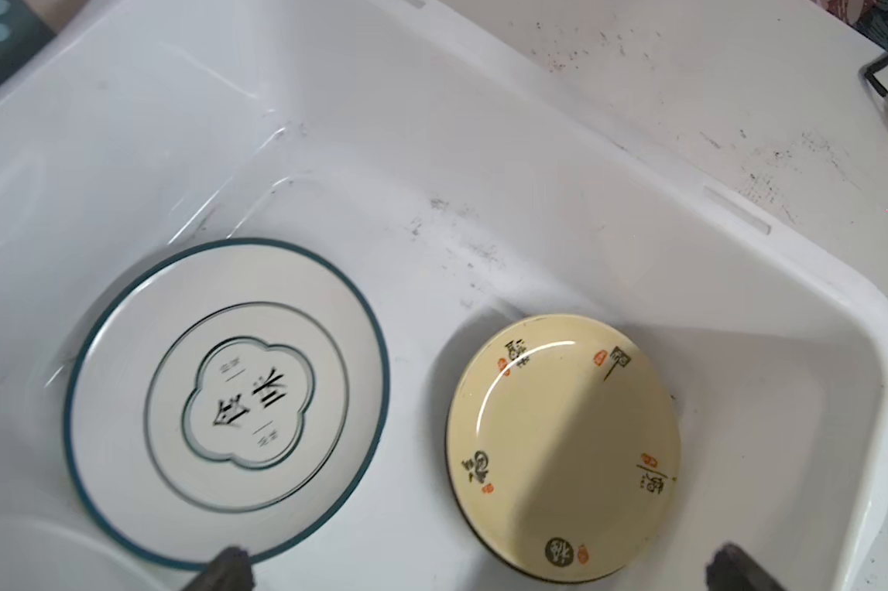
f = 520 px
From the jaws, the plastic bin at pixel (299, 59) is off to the left as seen in the photo.
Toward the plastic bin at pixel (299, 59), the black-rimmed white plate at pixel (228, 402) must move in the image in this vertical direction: up.
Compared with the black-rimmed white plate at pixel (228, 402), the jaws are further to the right in the image.
